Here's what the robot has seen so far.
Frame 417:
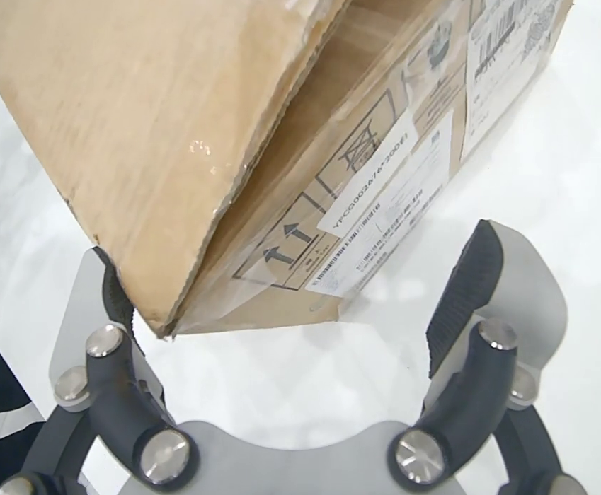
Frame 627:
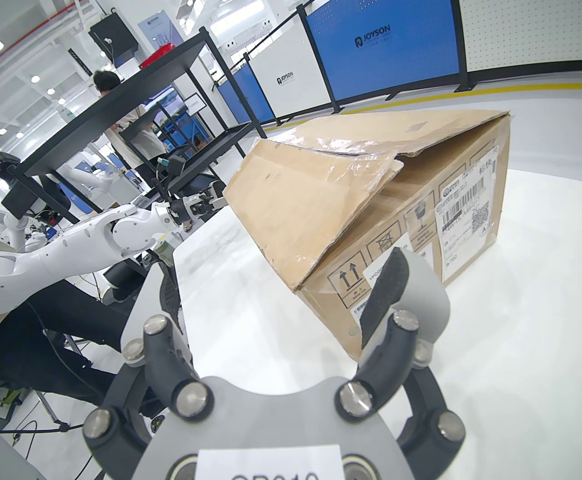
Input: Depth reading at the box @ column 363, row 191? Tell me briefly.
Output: About 0.157 m from the camera.
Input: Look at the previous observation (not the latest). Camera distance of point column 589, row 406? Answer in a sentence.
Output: The camera is 0.186 m from point column 589, row 406.
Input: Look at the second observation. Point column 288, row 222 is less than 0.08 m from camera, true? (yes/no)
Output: no
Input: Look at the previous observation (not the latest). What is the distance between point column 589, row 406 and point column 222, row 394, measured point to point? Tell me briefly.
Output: Roughly 0.235 m in a straight line.
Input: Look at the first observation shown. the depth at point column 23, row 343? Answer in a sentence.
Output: I'd say 0.365 m.
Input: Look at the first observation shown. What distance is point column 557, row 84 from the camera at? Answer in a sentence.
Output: The depth is 0.209 m.
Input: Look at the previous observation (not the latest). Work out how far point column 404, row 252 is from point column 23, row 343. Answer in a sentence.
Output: I'd say 0.392 m.
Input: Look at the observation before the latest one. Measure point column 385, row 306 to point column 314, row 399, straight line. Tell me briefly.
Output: Best guess: 0.079 m.
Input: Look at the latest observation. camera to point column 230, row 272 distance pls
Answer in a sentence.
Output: I'd say 0.504 m.
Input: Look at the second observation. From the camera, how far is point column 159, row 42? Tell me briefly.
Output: 3.036 m.
